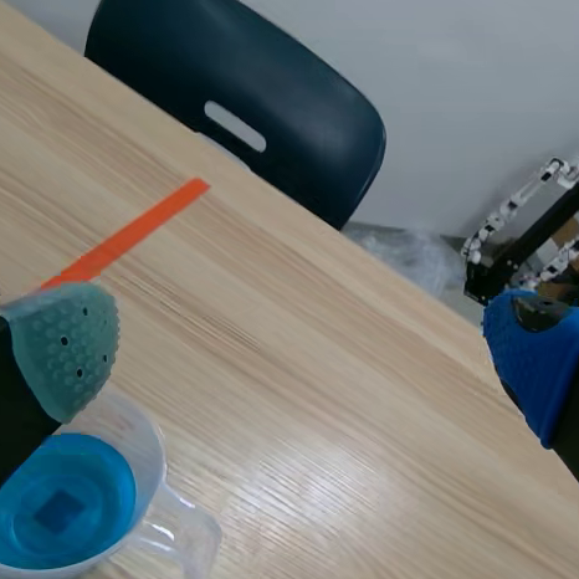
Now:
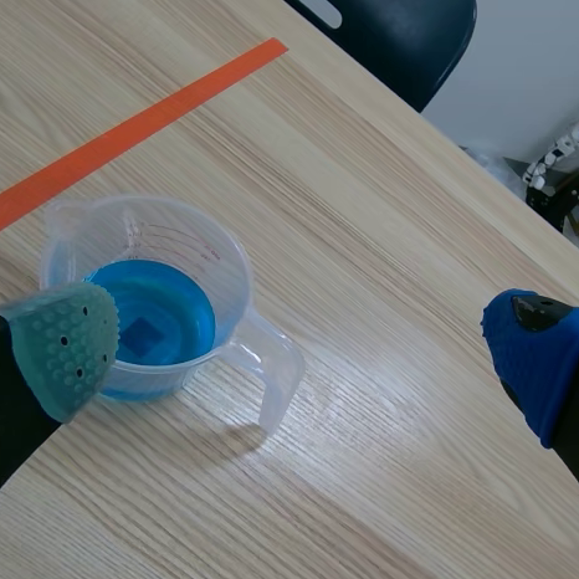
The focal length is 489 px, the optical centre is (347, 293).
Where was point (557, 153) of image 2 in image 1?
[489, 228]
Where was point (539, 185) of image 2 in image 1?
[476, 259]
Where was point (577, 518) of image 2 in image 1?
out of view
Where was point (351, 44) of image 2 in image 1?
[274, 170]
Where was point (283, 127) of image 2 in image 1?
[207, 264]
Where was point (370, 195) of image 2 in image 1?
[295, 321]
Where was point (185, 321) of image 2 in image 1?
[106, 487]
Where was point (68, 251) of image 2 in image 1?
out of view
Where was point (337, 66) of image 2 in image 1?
[259, 197]
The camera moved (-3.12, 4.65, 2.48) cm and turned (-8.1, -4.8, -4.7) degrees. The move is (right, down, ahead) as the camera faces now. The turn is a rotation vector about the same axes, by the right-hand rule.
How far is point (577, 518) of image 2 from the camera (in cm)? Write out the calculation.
Match in image 1: out of view, so can't triangulate
Depth ≈ 37.9 cm
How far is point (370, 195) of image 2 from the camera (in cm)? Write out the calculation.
Match in image 1: (295, 321)
Lens distortion: small
Without the rotation = (295, 321) rotated by (8.1, 4.8, 4.7) degrees = (337, 249)
Disparity in y = 249 - 195 = 54 px
Pixels from centre = 249 - 293 = -44 px
Depth = (focal length × move down - pixels from centre × move ahead) / disparity = (489 × 4.65 - (-44) × 2.48) / 54 = (2273.85 - (-109.12)) / 54 = 2382.97 / 54 = 44.1 cm
